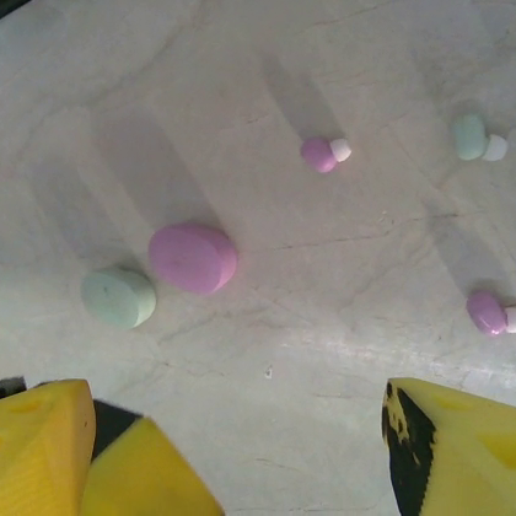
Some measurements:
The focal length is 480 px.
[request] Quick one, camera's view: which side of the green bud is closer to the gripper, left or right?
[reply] left
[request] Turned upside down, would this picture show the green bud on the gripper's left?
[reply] yes
